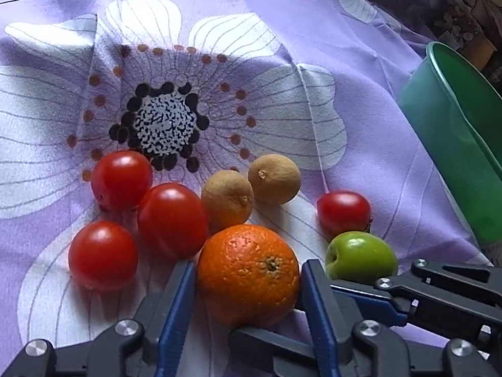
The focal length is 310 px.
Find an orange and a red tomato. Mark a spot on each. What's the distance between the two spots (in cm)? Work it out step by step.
Orange: pixel (248, 267), depth ≈ 10.5 cm
Red tomato: pixel (171, 218), depth ≈ 11.7 cm
Difference across the image ≈ 3.3 cm
Depth difference = 11.7 − 10.5 = 1.2 cm
Total distance = √(difference across the image² + depth difference²) = √(3.3² + 1.2²) = 3.5 cm
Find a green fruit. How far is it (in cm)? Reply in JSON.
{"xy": [365, 258], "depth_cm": 14.1}
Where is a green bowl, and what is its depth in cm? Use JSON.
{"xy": [473, 138], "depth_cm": 16.8}
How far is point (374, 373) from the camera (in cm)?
6.0
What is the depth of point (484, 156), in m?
0.164
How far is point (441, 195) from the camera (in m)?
0.189
